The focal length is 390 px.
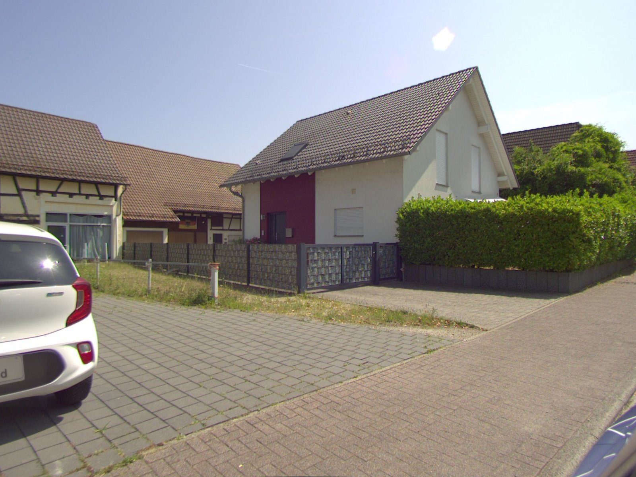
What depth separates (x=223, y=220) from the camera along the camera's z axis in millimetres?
31903

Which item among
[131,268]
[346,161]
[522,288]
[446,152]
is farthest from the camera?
[131,268]

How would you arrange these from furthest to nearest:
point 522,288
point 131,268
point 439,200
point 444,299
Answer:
1. point 131,268
2. point 439,200
3. point 522,288
4. point 444,299

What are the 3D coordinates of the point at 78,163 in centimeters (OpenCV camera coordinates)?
(-1328, -397, 2131)

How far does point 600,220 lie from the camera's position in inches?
447

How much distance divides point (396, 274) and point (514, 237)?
3888 millimetres

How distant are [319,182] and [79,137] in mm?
16264

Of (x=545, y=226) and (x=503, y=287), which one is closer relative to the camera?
(x=545, y=226)

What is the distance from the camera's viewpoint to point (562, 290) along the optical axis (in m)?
10.8

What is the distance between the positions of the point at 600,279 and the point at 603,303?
207 inches

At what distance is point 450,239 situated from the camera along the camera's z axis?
41.3 ft

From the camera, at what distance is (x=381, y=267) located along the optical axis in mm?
12927

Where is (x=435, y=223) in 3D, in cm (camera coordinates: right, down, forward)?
(377, -48, 1286)

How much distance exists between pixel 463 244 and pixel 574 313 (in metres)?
4.69

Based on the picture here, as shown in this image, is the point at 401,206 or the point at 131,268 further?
the point at 131,268

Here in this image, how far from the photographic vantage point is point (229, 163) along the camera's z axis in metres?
37.2

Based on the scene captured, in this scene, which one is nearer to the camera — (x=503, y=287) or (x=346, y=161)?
(x=503, y=287)

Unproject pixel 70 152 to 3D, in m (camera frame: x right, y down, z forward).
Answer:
(-13.99, -4.72, 21.78)

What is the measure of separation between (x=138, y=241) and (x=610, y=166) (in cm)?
2761

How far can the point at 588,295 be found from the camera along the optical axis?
10098mm

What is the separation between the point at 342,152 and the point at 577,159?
1631cm

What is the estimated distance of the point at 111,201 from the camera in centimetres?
2220

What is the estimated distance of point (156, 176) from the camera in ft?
94.6
